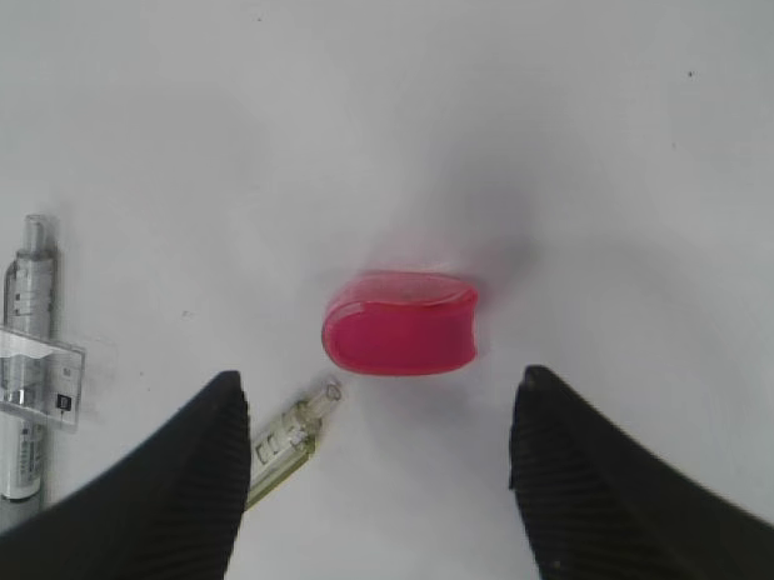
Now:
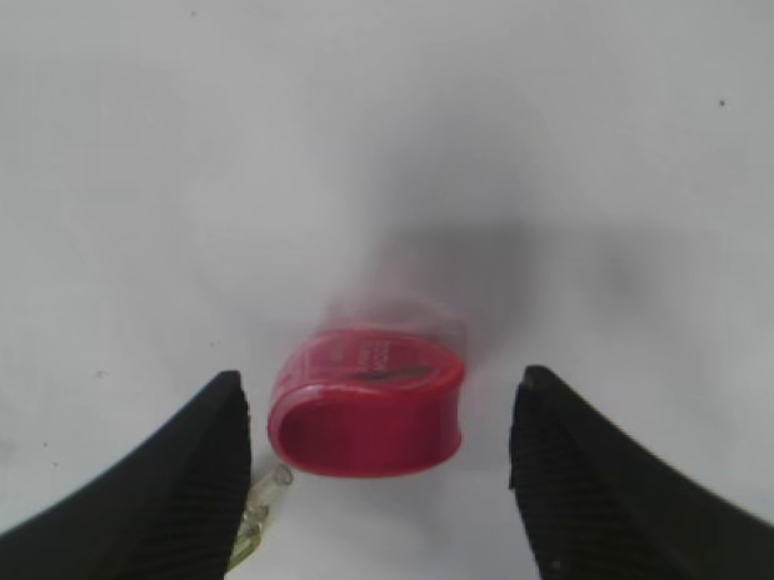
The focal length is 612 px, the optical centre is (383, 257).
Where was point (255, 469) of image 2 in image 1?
[308, 388]
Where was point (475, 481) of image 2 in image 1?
[493, 397]
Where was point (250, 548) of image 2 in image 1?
[306, 455]
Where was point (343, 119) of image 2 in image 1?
[376, 97]
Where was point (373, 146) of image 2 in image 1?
[401, 119]
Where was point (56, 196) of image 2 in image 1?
[151, 169]
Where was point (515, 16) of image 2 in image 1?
[515, 7]
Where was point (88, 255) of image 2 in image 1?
[175, 216]
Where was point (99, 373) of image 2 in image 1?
[185, 313]
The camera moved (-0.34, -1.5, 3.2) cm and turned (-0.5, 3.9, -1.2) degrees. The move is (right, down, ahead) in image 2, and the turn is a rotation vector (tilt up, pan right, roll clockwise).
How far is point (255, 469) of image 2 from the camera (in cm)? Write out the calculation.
Match in image 1: (308, 388)
Lens distortion: small
Corrected for the turn = (308, 388) rotated by (0.5, -3.9, 1.2) degrees = (263, 382)
Shift in y = 382 - 469 = -87 px
Pixels from centre = 382 - 257 = 125 px
Depth = (focal length * move down - pixels from centre * move ahead) / shift = (612 * (-1.5) - 125 * 3.2) / (-87) = (-918 - 400) / (-87) = -1318 / (-87) = 15.1 cm
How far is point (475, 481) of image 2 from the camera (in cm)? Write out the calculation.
Match in image 1: (493, 397)
Lens distortion: small
Corrected for the turn = (493, 397) rotated by (0.5, -3.9, 1.2) degrees = (447, 392)
Shift in y = 392 - 481 = -89 px
Pixels from centre = 392 - 257 = 135 px
Depth = (focal length * move down - pixels from centre * move ahead) / shift = (612 * (-1.5) - 135 * 3.2) / (-89) = (-918 - 432) / (-89) = -1350 / (-89) = 15.2 cm
